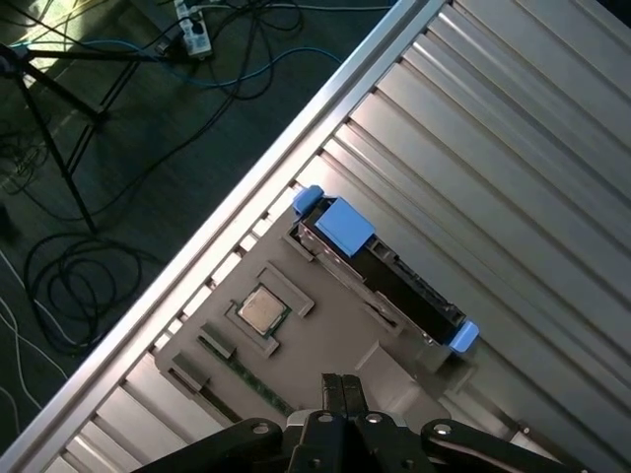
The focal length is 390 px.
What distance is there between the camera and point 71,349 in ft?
3.845

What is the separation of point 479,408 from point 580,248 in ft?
0.592

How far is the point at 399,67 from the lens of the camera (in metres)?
0.375

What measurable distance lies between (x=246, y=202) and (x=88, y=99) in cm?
110.9

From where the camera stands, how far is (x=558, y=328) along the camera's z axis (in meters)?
0.366

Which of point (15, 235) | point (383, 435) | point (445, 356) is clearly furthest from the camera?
point (15, 235)

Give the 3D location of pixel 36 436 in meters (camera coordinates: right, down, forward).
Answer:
(-0.249, 0.174, 0.344)

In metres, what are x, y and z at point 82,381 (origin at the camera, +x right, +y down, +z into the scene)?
(-0.211, 0.127, 0.349)

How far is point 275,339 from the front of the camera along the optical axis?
0.344 m

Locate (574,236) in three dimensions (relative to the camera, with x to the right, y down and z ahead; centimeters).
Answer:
(24.9, -0.5, 37.1)

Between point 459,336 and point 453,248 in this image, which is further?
point 453,248

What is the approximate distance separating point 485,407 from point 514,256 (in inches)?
5.67

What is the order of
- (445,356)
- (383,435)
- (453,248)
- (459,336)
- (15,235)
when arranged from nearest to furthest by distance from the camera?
(383,435), (459,336), (445,356), (453,248), (15,235)

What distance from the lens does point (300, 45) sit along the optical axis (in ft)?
3.983

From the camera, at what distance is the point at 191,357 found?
0.347 metres

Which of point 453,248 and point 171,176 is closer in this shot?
point 453,248

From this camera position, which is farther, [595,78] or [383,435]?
[595,78]

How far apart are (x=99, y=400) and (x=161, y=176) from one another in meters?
0.942

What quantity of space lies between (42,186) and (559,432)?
4.539 ft

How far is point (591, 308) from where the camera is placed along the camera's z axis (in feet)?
1.208

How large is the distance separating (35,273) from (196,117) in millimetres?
683

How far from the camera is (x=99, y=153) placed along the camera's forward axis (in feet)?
3.883

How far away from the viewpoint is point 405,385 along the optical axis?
227mm
